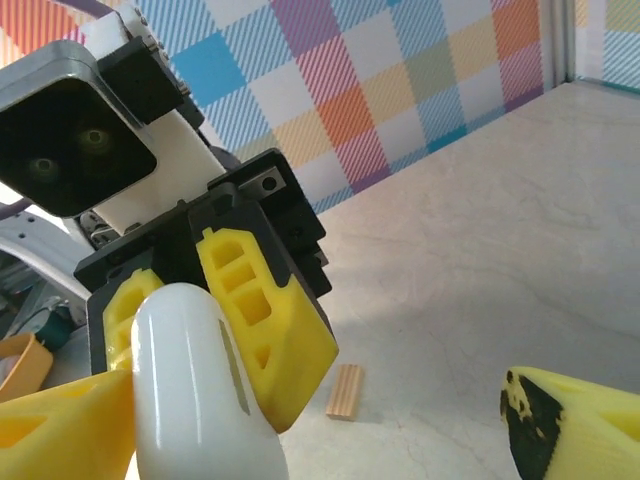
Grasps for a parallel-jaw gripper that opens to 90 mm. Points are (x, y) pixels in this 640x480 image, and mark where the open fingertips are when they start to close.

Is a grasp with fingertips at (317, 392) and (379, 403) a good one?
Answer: Yes

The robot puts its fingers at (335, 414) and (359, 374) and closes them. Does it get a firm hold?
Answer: No

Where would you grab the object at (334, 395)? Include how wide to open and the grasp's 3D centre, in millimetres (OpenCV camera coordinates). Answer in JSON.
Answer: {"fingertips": [[327, 391], [369, 395]], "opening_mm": 51, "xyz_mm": [36, 170, 438]}

